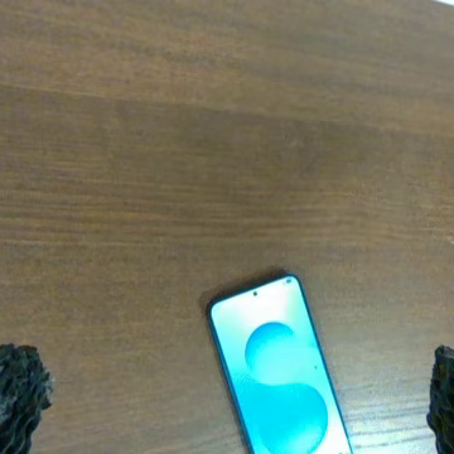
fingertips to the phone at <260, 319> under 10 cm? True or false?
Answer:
false
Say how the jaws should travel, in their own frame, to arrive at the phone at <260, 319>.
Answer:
1.1 cm to the right, then 11.9 cm down, then 16.8 cm forward
